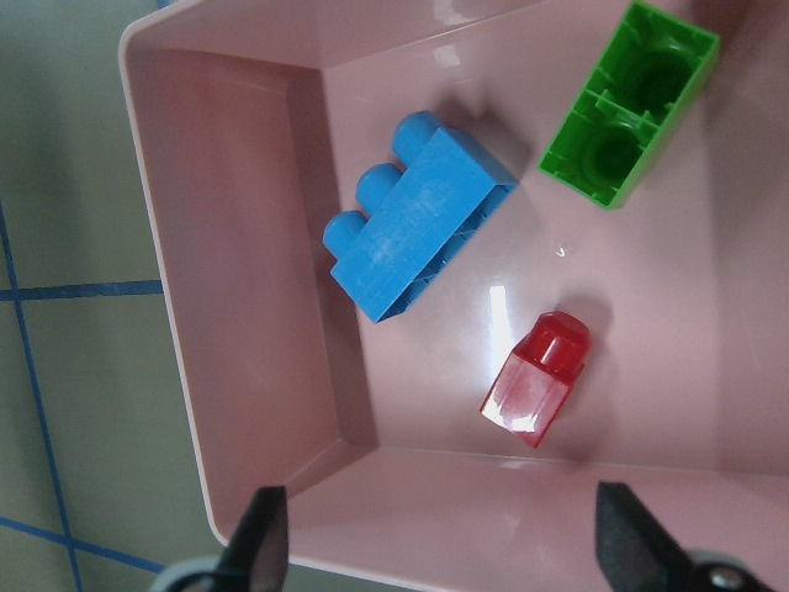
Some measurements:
The approach depth from the fingertips to the blue block at column 425, row 209 is about 12 cm.
The approach depth from the fingertips to the green block at column 656, row 64 is about 7 cm.
Relative to the gripper, the green block at column 656, row 64 is on the right.
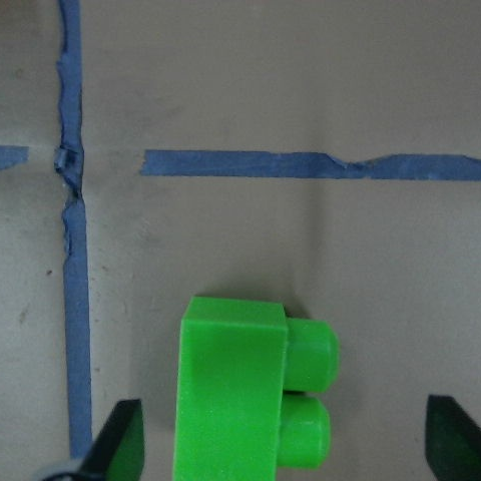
Relative to the gripper, the green block at column 242, row 428 is on the left.
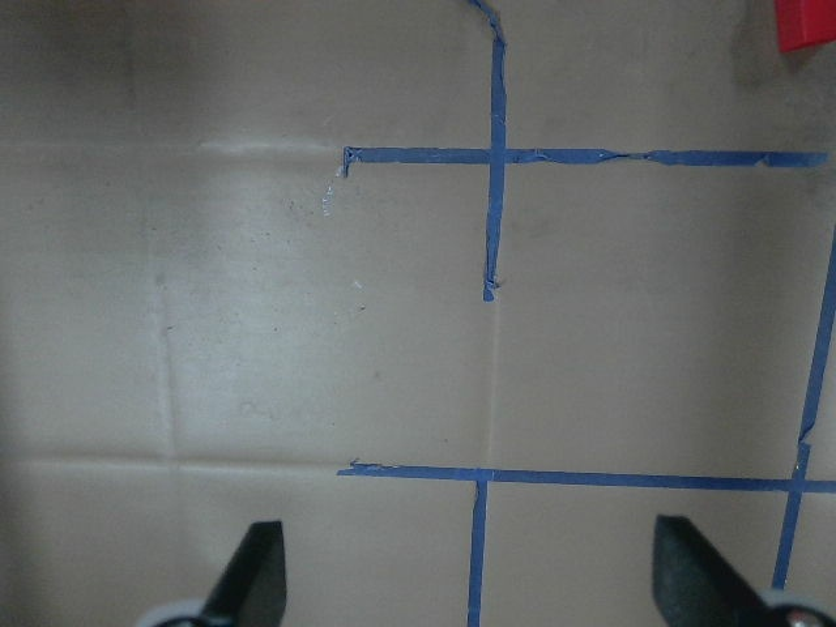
Relative to the gripper, the red block is on the right.
